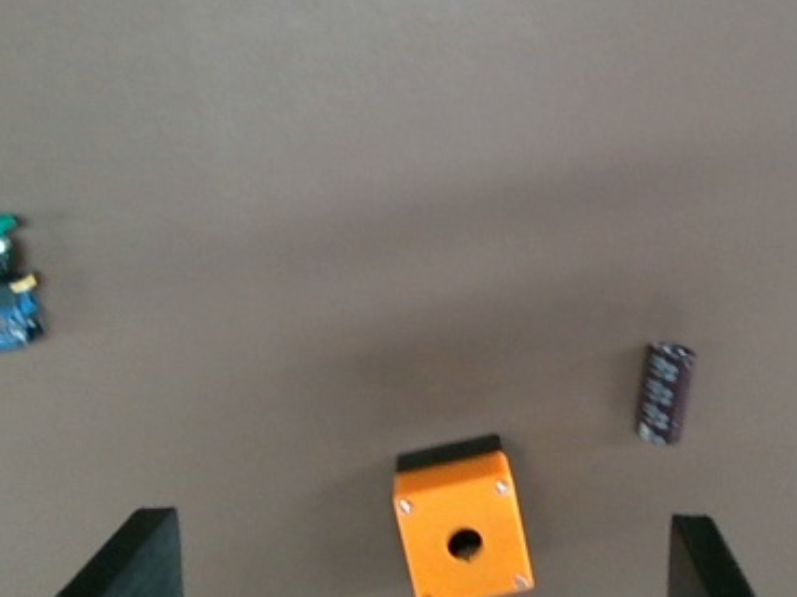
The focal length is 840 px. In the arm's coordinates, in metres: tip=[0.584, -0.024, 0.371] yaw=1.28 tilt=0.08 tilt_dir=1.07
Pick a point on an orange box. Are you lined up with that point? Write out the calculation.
Orange box: at (455, 503)
Spot straight below the gripper: (417, 247)
Error right in the image ≈ 0.019 m
Error up in the image ≈ -0.148 m
Image right, in the arm's axes = (cos(yaw), sin(yaw)) = (cos(1.28), sin(1.28)) = (0.287, 0.958)
Image up, in the arm's axes = (-sin(yaw), cos(yaw)) = (-0.958, 0.287)
Move = error right × image right + error up × image up = 0.019 × (0.287, 0.958) + (-0.148) × (-0.958, 0.287) = (0.147, -0.024) m
Goal = tip + move = (0.584, -0.024) + (0.147, -0.024) = (0.731, -0.048) m
Distance to move = √(0.147² + (-0.024)²) = 0.149 m
Lined up (within 0.02 m)? 0.149 ≥ 0.02, so no
